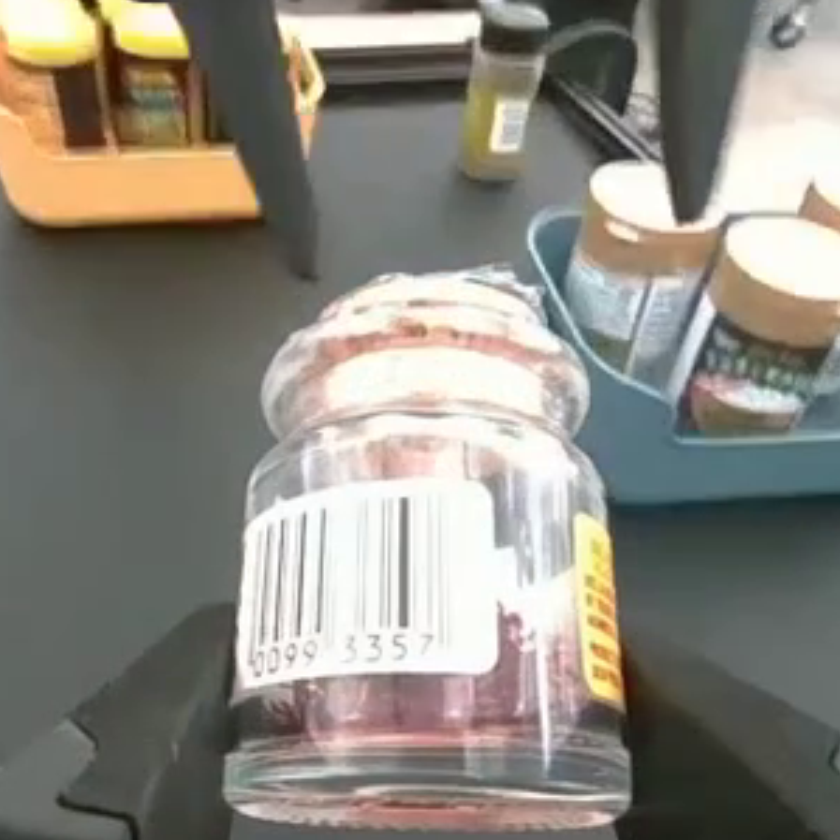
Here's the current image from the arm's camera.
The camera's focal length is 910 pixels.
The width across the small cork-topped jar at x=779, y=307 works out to 6 cm.
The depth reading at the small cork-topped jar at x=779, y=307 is 36 cm.
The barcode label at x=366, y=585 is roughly 2 cm across.
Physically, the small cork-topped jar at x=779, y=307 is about 9 cm in length.
